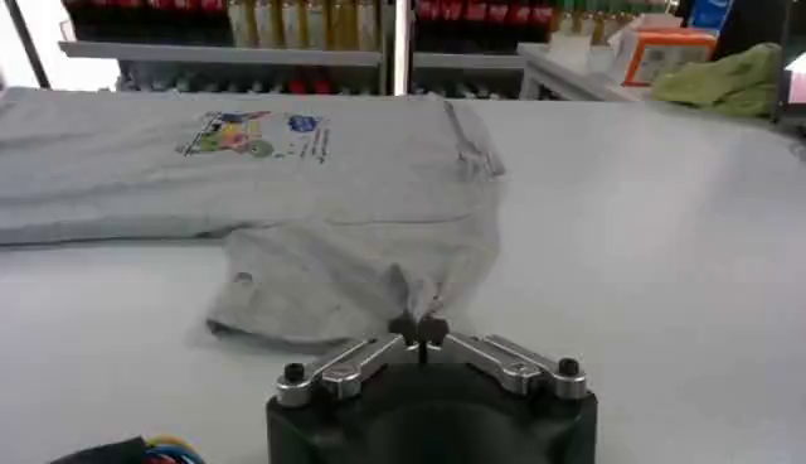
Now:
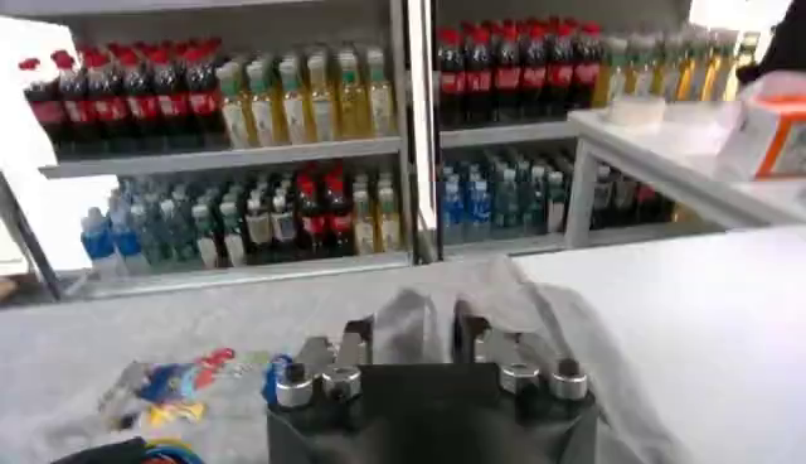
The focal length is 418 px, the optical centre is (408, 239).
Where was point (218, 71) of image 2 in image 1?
out of view
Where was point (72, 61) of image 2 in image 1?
out of view
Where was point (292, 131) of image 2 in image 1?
[288, 37]
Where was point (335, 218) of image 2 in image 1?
hidden
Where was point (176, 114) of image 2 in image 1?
[188, 8]
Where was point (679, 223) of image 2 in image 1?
hidden
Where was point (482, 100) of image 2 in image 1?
[452, 29]
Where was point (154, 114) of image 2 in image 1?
[167, 6]
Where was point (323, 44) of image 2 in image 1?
out of view
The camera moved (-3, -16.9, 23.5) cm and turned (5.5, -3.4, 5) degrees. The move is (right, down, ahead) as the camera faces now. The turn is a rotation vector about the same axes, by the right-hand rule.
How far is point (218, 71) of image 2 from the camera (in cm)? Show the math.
In image 1: out of view, so can't triangulate
Depth ≈ 98.1 cm
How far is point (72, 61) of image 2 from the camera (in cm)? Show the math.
In image 1: out of view, so can't triangulate
Depth ≈ 99.5 cm
